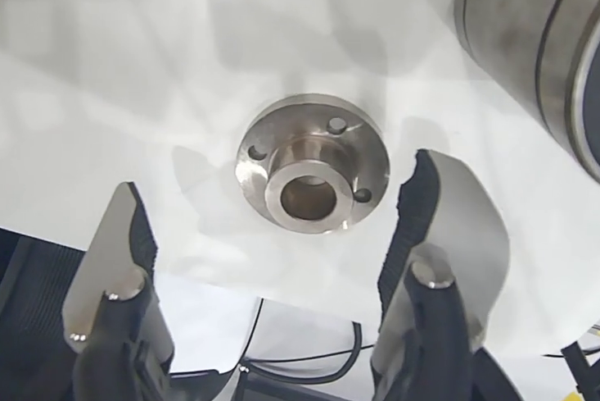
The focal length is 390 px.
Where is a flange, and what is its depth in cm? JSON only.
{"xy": [310, 166], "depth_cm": 12.4}
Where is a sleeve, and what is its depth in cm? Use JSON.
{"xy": [594, 11], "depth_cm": 5.0}
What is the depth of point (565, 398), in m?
1.11
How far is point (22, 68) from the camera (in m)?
0.14
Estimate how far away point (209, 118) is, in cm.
14.3
